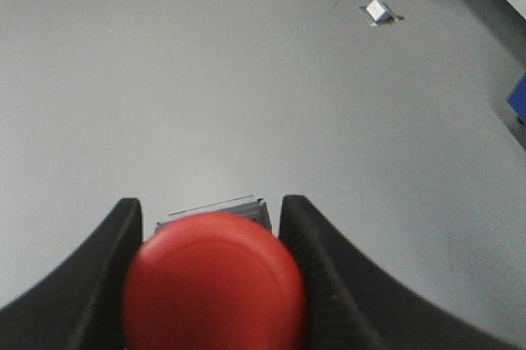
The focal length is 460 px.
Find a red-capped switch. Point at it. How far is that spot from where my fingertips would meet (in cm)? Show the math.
Where the fingertips would meet: at (214, 228), depth ≈ 12.0 cm
Red-capped switch: at (215, 289), depth ≈ 9.7 cm
Forward = object depth − fingertip depth = 9.7 − 12.0 = -2.3 cm
Right of the fingertips ≈ 0.0 cm
Down from the fingertips ≈ 0.7 cm
Total distance = √(forward² + right² + down²) = √((-2.3)² + 0.0² + 0.7²) = 2.4 cm
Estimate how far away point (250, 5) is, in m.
1.771
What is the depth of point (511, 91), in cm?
145.5
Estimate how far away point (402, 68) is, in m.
1.548
